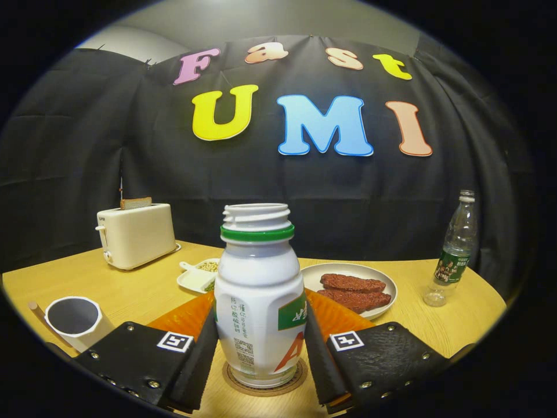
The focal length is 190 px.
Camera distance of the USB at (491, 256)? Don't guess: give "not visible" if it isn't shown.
not visible
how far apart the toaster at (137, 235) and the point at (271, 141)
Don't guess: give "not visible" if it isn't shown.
roughly 0.564 meters
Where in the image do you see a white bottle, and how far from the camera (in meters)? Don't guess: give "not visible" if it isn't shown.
(259, 301), 0.083 meters
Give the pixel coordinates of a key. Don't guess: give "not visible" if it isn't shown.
not visible
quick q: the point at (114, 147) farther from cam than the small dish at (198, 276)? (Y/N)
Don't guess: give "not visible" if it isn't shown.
Y
